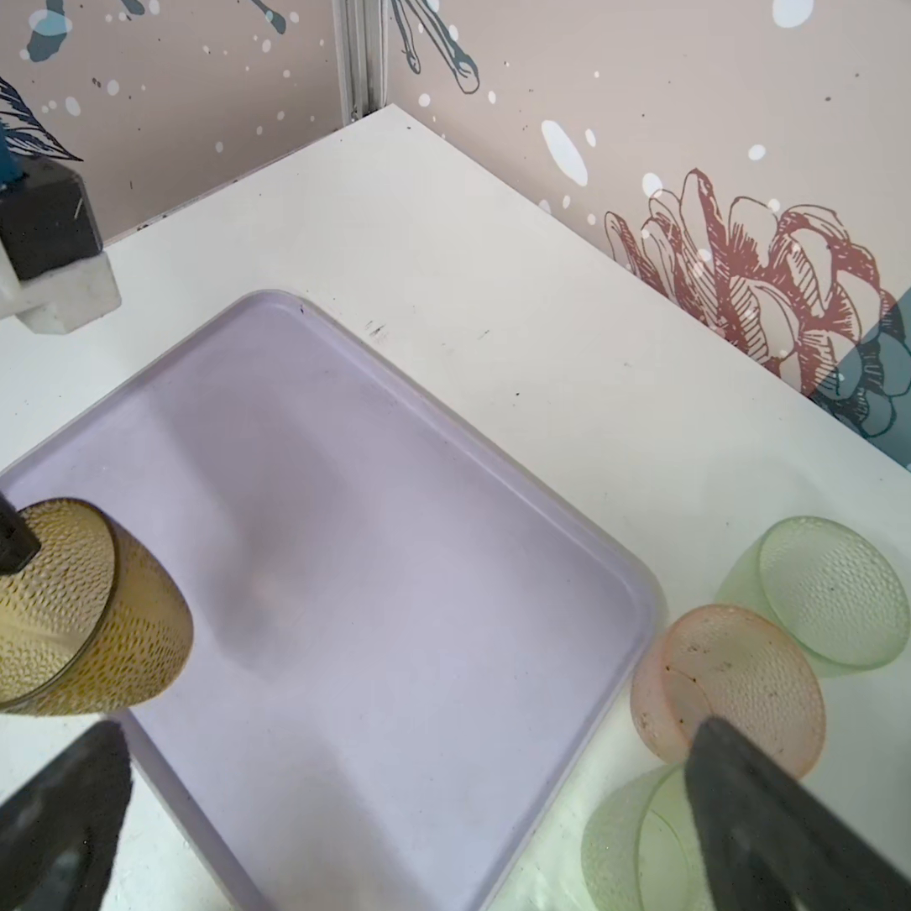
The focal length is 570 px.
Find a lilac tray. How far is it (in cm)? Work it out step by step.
Location: (426, 622)
Endpoints: (163, 356), (521, 845)
Size in the image = √((521 − 163)² + (845 − 356)²) = 606 px
True size ≈ 38.5 cm
Depth = focal length × true size ÷ size in the image = 570 × 38.5 ÷ 606 = 36.2 cm
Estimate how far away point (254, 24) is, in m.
0.56
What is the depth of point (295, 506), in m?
0.39
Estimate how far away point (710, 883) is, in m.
0.09
